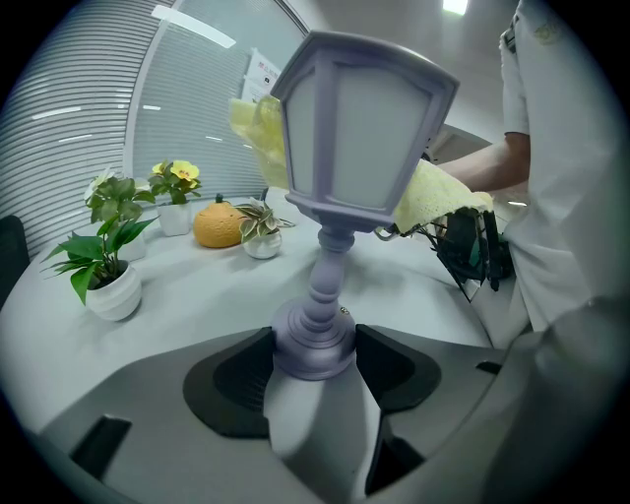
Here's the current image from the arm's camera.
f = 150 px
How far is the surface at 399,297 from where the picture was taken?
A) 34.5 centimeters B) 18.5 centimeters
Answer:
B) 18.5 centimeters
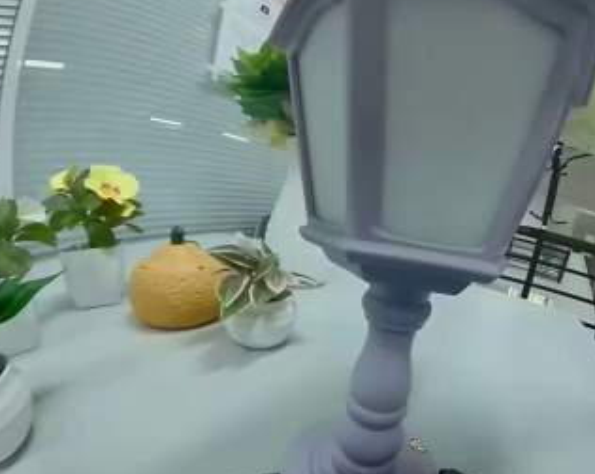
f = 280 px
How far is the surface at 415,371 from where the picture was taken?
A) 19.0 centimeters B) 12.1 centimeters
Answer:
A) 19.0 centimeters
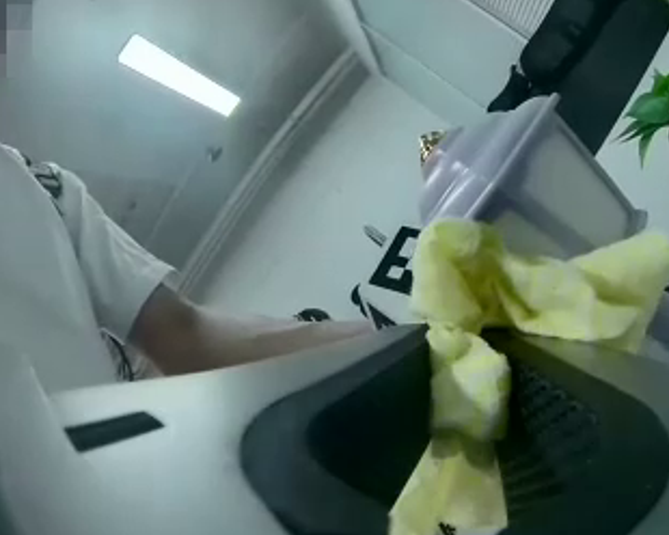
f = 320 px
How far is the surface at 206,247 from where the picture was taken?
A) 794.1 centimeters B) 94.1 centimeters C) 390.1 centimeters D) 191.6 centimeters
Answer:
C) 390.1 centimeters
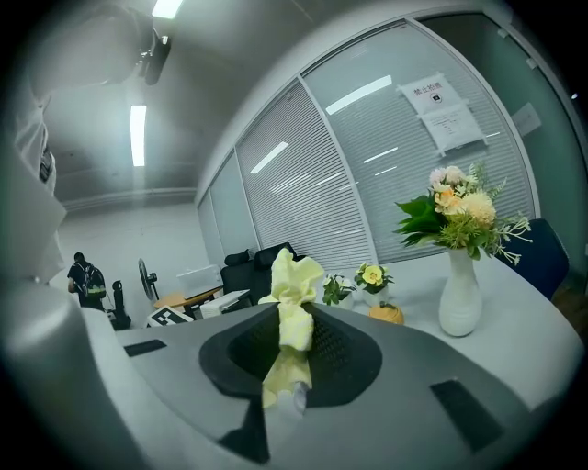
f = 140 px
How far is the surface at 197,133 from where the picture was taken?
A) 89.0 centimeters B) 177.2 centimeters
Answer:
B) 177.2 centimeters
